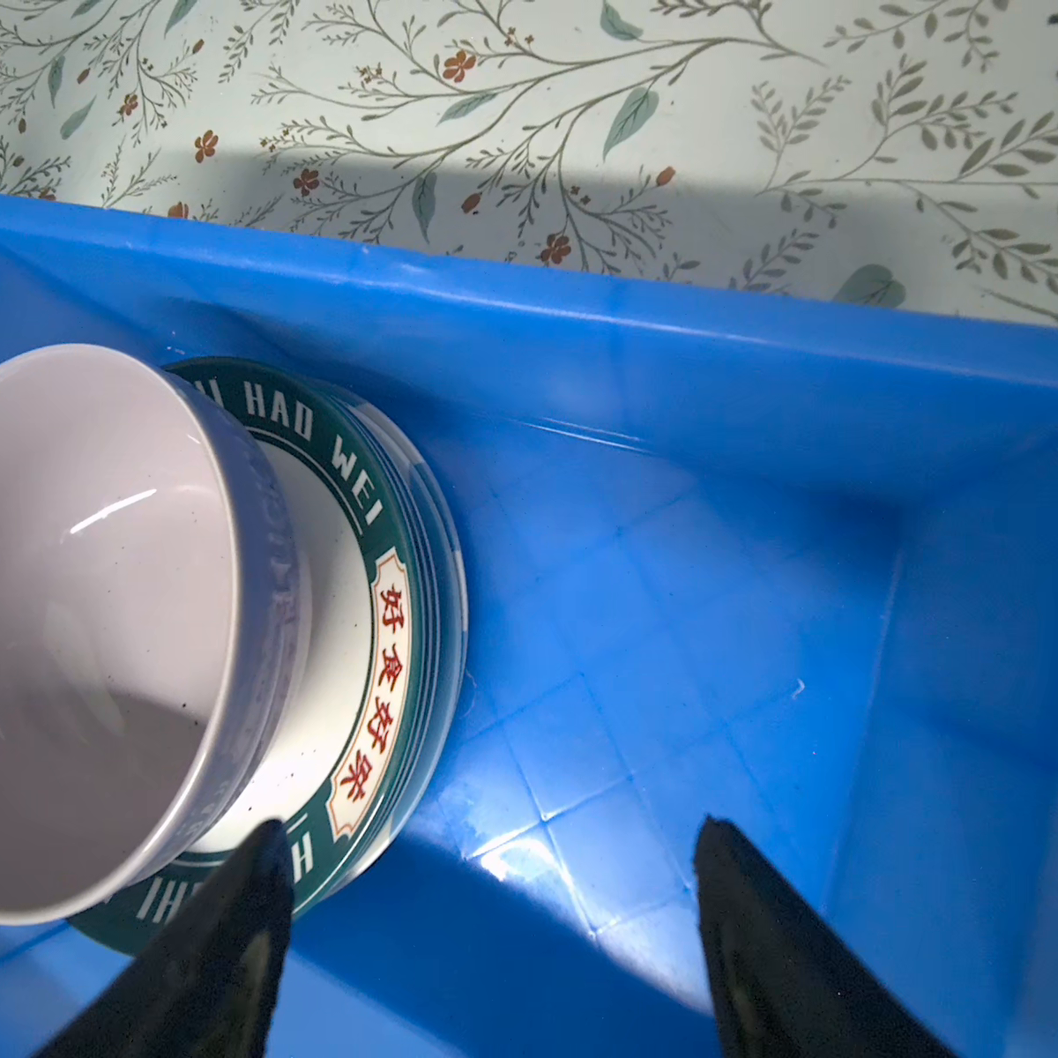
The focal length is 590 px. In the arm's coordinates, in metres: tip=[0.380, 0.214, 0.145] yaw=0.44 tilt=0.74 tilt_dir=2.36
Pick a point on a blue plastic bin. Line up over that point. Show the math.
Blue plastic bin: pixel (597, 302)
Going straight down, the gripper lands at: (594, 743)
Offset right in the picture: about 0.017 m
Offset up in the picture: about 0.105 m
Picture right, in the arm's axes = (cos(yaw), sin(yaw)) = (cos(0.44), sin(0.44)) = (0.905, 0.426)
Picture up, in the arm's axes = (-sin(yaw), cos(yaw)) = (-0.426, 0.905)
Move = offset right * picture right + offset up * picture up = 0.017 * (0.905, 0.426) + 0.105 * (-0.426, 0.905) = (-0.029, 0.102) m
New position = tip + move = (0.380, 0.214) + (-0.029, 0.102) = (0.351, 0.316) m
Length of the move = sqrt((-0.029)^2 + 0.102^2) = 0.106 m
Lined up before the move (within 0.02 m)? 0.106 >= 0.02, so no
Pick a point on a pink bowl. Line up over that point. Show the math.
Pink bowl: pixel (48, 623)
Going straight down, the gripper lands at: (594, 743)
Offset right in the picture: about -0.195 m
Offset up in the picture: about 0.040 m
Picture right, in the arm's axes = (cos(yaw), sin(yaw)) = (cos(0.44), sin(0.44)) = (0.905, 0.426)
Picture up, in the arm's axes = (-sin(yaw), cos(yaw)) = (-0.426, 0.905)
Move = offset right * picture right + offset up * picture up = -0.195 * (0.905, 0.426) + 0.040 * (-0.426, 0.905) = (-0.194, -0.047) m
New position = tip + move = (0.380, 0.214) + (-0.194, -0.047) = (0.186, 0.167) m
Length of the move = sqrt((-0.194)^2 + (-0.047)^2) = 0.200 m
Lined up before the move (within 0.02 m)? 0.200 >= 0.02, so no
